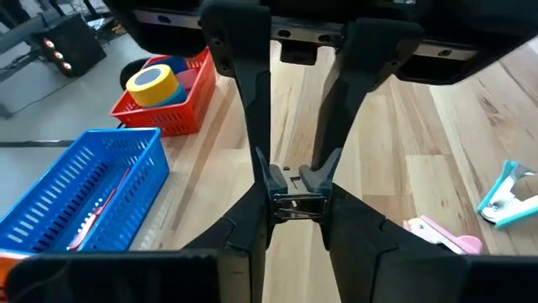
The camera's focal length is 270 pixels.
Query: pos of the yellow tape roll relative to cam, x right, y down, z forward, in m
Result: (-0.145, -0.087, 0.338)
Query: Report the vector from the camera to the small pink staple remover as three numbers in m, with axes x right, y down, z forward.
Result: (0.135, 0.063, 0.188)
